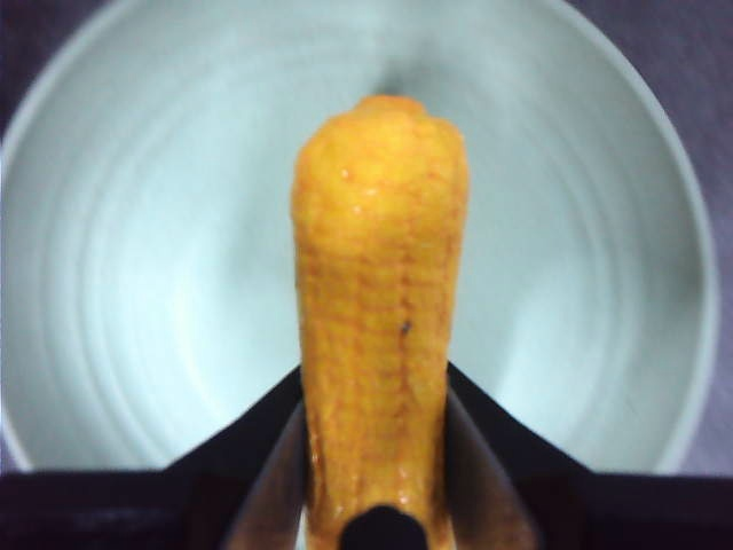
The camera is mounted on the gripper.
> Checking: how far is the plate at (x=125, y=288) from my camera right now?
It's about 15.8 cm away.
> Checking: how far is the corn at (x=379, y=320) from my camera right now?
It's about 9.1 cm away.
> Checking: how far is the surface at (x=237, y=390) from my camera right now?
It's about 16.9 cm away.
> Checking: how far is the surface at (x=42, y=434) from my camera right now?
It's about 15.1 cm away.
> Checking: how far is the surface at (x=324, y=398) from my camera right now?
It's about 9.6 cm away.
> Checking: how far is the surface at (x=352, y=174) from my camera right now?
It's about 8.8 cm away.
